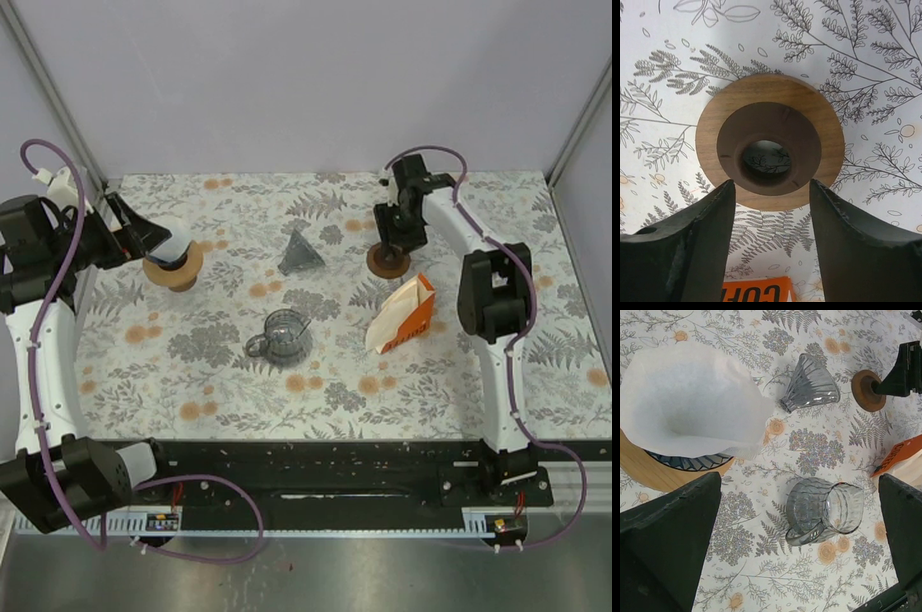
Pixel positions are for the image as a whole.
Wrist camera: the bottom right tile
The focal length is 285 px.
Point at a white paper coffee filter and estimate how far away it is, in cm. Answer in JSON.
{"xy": [687, 400], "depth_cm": 24.9}
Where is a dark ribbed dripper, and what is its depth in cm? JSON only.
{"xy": [811, 388], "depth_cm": 50.7}
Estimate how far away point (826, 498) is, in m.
0.404
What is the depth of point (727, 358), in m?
0.237
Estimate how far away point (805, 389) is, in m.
0.501
